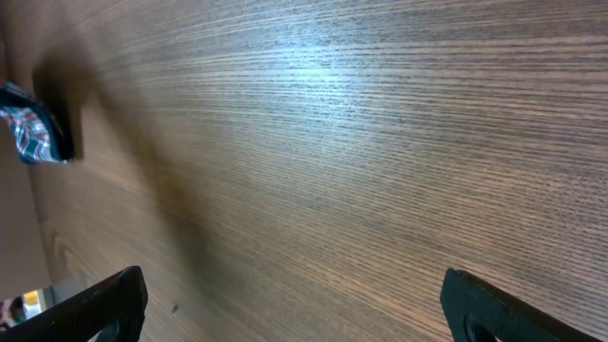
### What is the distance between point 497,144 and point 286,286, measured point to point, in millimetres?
Approximately 171 mm.

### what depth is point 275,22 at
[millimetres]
It's 195 mm away.

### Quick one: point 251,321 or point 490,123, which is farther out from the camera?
Farther: point 251,321

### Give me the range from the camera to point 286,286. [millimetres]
The camera is 233 mm from point 286,286.

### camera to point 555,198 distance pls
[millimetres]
Looks like 123 mm.

